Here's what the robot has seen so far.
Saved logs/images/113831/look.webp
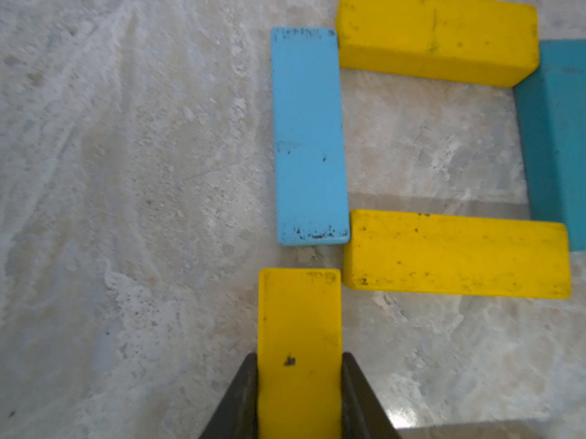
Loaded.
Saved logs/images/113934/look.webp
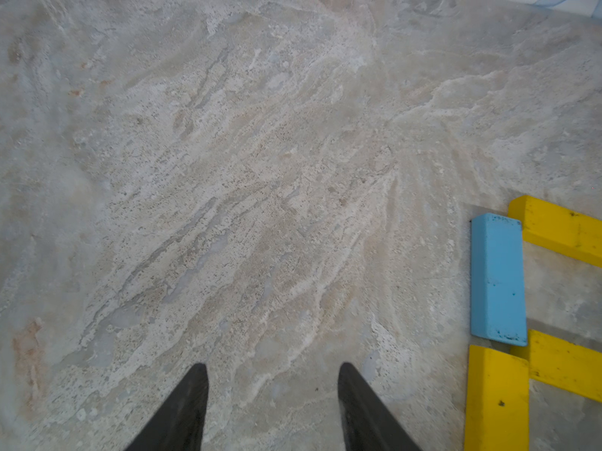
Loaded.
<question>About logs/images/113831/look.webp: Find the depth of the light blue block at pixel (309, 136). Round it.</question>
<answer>About 10 centimetres</answer>
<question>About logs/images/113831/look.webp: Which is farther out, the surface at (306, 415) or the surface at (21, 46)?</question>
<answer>The surface at (21, 46)</answer>
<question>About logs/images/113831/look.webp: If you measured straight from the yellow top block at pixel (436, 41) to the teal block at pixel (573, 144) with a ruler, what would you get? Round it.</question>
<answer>About 7 centimetres</answer>
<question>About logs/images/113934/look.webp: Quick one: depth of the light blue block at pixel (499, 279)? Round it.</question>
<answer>About 20 centimetres</answer>
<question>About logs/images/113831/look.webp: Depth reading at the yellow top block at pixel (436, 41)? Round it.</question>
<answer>About 11 centimetres</answer>
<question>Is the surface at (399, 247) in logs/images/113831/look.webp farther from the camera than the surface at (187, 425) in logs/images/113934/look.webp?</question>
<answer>Yes</answer>
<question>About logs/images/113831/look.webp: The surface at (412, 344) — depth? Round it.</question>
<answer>About 11 centimetres</answer>
